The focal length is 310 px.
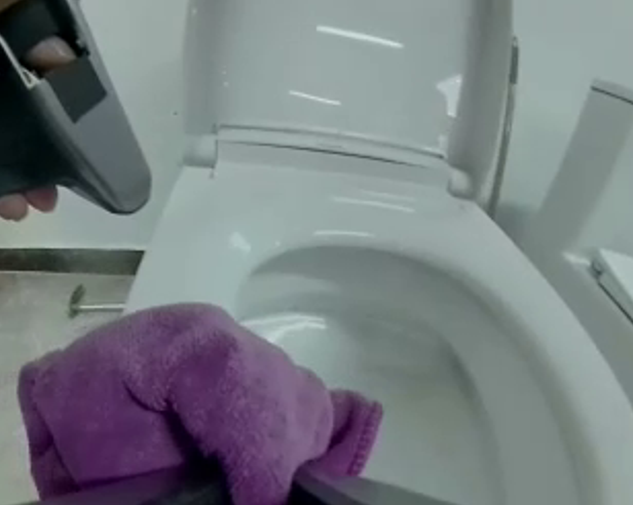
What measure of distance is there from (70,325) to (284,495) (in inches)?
34.85

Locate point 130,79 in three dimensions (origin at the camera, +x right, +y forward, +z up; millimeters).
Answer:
(-406, 614, 421)

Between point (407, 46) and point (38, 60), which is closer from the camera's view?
point (38, 60)

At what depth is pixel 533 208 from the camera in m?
0.922

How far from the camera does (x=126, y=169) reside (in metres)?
0.129

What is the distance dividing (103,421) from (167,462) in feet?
0.080

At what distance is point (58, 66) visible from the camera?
0.087 m

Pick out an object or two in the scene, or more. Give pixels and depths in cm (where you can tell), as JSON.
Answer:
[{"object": "seat", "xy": [580, 380]}, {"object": "cloth", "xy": [188, 395], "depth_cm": 8.5}]

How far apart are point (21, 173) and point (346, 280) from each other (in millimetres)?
311

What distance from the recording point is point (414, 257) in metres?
0.312

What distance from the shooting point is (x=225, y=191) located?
1.039 ft

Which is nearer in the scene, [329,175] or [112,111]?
[112,111]

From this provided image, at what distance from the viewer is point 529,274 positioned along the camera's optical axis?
0.983 ft

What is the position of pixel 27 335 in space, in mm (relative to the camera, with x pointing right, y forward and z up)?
(-771, 599, -197)

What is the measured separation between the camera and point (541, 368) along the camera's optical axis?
21.5cm

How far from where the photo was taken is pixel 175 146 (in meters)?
0.713

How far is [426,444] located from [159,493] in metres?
0.342

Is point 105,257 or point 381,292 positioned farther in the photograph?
point 105,257
